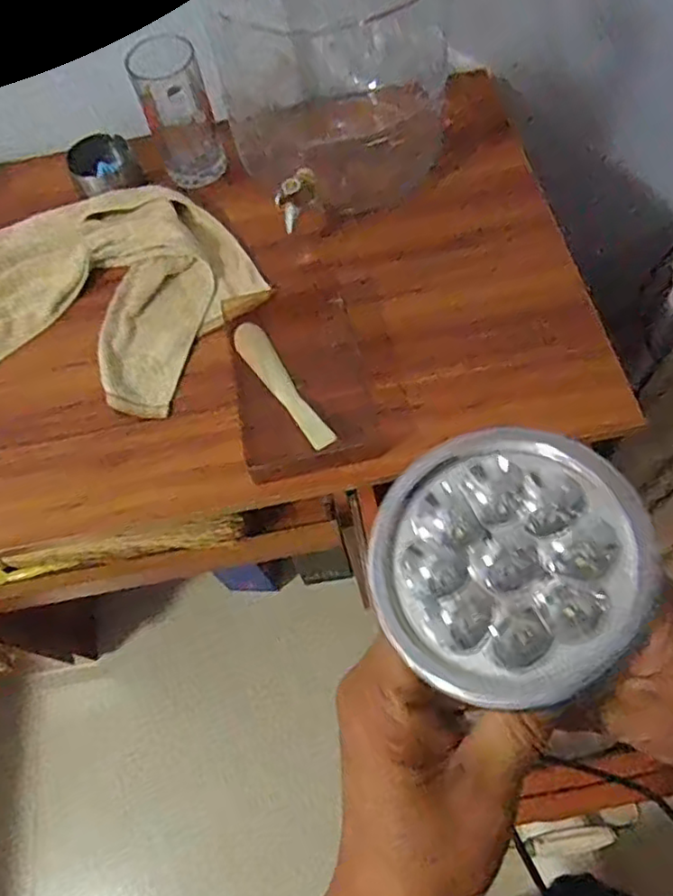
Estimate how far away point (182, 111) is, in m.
0.713
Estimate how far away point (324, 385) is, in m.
0.660
